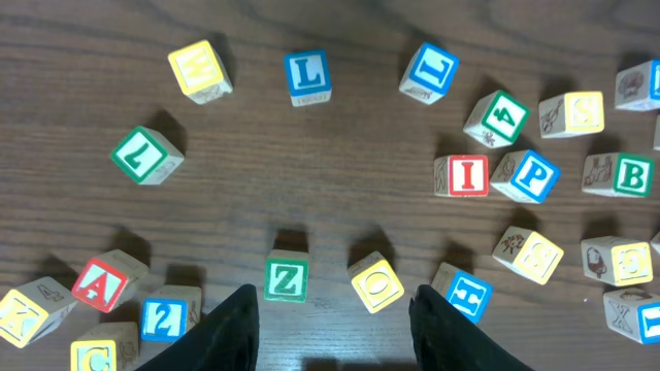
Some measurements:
Were the photo reflected across its horizontal midline, where would the wooden block @ (113, 273) end up, left or right?
A. left
B. right
A

If you edit the photo so the wooden cube @ (374, 279) and the wooden block @ (113, 273) trade places, would the wooden cube @ (374, 279) then be on the right or left of the wooden block @ (113, 273)?
A. right
B. left
B

